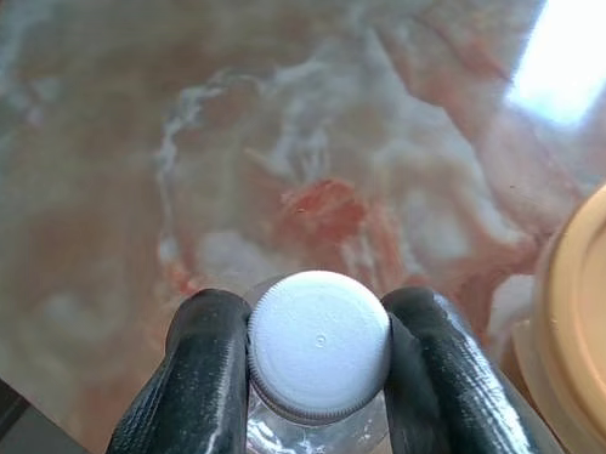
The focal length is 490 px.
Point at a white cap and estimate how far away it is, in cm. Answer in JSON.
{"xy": [318, 330], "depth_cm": 9.3}
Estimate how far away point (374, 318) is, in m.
0.094
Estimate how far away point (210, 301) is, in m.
0.093
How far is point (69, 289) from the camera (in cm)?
24.3
